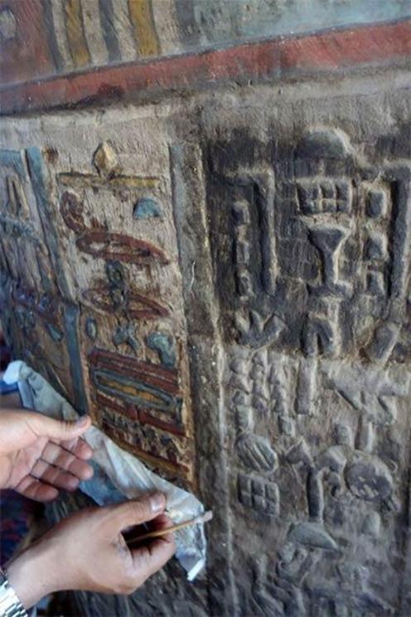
Question: How much jaw opening does the small brush require?
Answer: 0.005 meters

Question: What's the z-distance of the white cloth rag from the camera?
Answer: 1.054 meters

Question: How far is the small brush from me, looking through this camera?
Answer: 0.998 meters

